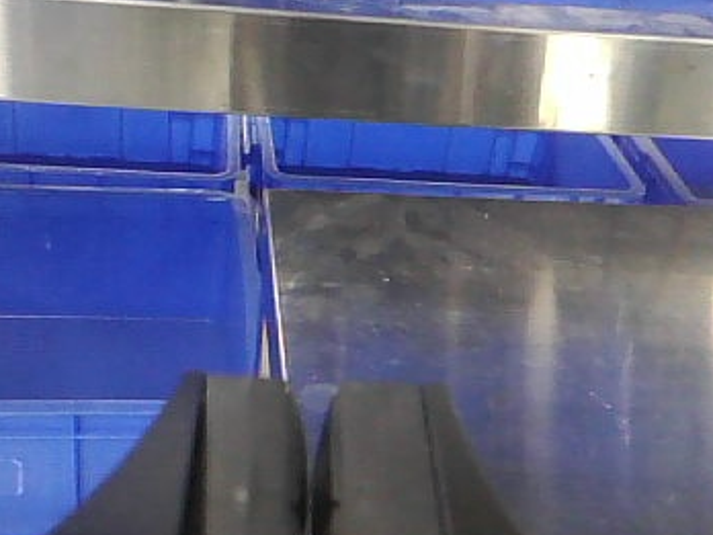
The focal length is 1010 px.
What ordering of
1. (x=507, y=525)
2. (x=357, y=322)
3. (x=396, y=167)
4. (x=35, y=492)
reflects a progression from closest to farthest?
(x=507, y=525) < (x=357, y=322) < (x=35, y=492) < (x=396, y=167)

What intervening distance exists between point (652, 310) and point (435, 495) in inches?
16.67

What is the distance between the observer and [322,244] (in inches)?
20.13

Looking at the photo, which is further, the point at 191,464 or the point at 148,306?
the point at 148,306

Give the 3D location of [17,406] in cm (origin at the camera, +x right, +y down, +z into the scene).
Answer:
(-23.8, 9.8, 70.8)

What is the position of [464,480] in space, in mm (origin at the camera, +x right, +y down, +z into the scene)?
(10, 20, 100)

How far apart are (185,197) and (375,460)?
89.6 cm

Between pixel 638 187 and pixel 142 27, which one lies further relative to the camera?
pixel 638 187

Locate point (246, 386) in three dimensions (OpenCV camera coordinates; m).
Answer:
(-0.012, 0.014, 0.116)

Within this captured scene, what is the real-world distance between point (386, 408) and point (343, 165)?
112.4 cm

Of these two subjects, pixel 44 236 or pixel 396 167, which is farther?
pixel 396 167

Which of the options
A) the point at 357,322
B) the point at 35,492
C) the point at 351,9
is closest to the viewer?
the point at 357,322

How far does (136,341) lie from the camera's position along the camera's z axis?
1014 millimetres

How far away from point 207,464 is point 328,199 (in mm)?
450

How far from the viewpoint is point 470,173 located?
127.1 cm

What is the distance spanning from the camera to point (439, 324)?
467 millimetres

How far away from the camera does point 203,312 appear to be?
1.05 m

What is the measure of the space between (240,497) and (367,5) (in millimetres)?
451

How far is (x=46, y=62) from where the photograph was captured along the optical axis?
0.49 meters

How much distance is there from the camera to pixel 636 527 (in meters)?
0.38

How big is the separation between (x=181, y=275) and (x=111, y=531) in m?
0.95

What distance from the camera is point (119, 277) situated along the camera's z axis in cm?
101.6

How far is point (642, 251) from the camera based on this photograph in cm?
54.3
